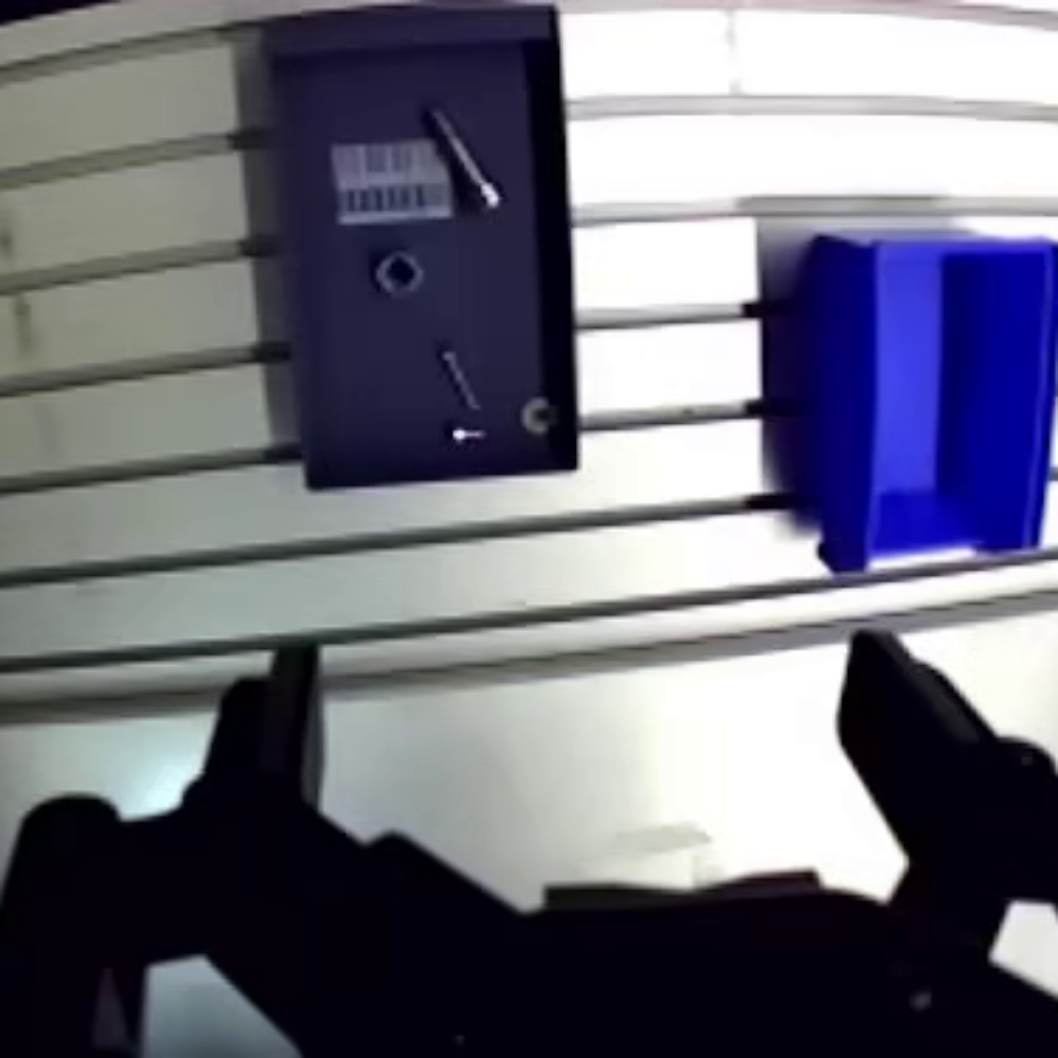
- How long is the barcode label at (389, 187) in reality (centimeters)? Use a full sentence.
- The real-world length of the barcode label at (389, 187) comes to approximately 5.2 cm.
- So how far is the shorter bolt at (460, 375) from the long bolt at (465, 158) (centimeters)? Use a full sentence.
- The straight-line distance between the shorter bolt at (460, 375) and the long bolt at (465, 158) is 10.0 cm.
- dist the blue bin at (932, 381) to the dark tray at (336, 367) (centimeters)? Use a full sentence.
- The Euclidean distance from the blue bin at (932, 381) to the dark tray at (336, 367) measures 30.3 cm.
